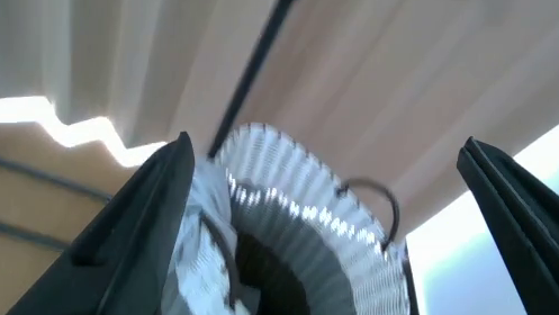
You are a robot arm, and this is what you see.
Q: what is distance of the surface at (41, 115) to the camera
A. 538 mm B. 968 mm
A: B.
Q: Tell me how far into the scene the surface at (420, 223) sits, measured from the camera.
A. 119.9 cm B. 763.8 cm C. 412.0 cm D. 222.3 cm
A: A.
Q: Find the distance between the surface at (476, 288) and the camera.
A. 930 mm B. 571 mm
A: A.
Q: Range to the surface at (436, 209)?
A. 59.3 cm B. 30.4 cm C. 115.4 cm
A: C.
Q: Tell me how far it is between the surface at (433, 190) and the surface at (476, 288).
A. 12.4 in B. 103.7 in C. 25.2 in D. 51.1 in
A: A.
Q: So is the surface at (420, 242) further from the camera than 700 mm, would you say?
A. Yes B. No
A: A.
